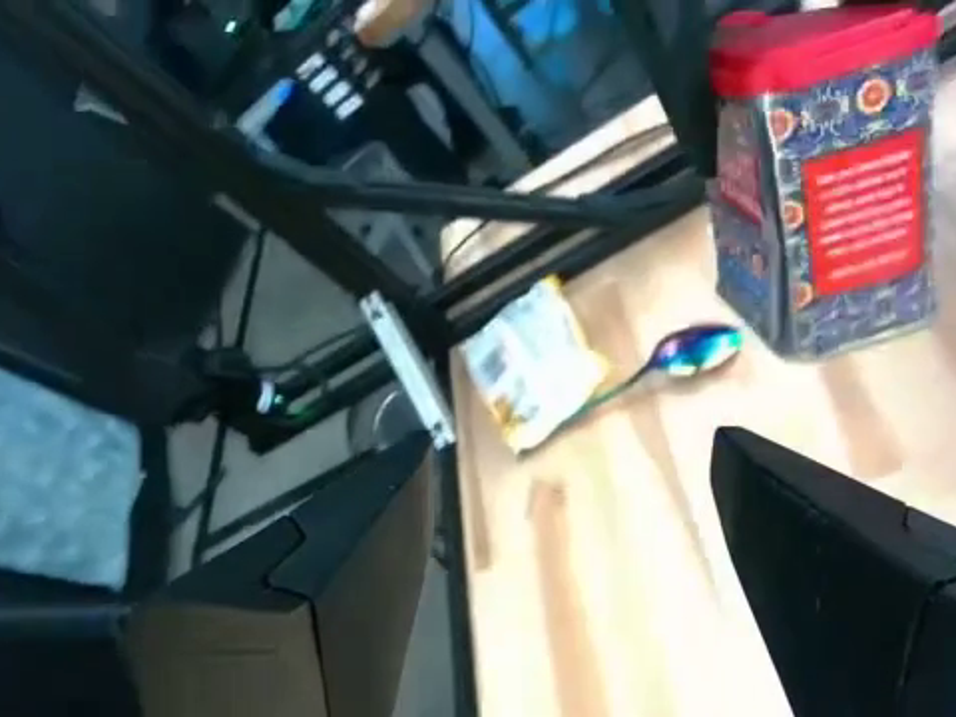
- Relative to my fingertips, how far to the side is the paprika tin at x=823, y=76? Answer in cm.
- Right 5.6 cm.
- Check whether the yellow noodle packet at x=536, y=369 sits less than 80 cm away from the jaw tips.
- Yes.
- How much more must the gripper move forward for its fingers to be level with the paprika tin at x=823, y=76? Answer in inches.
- 2.5 in.
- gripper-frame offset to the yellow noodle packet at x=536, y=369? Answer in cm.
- Left 0.3 cm, down 14.2 cm, forward 39.5 cm.
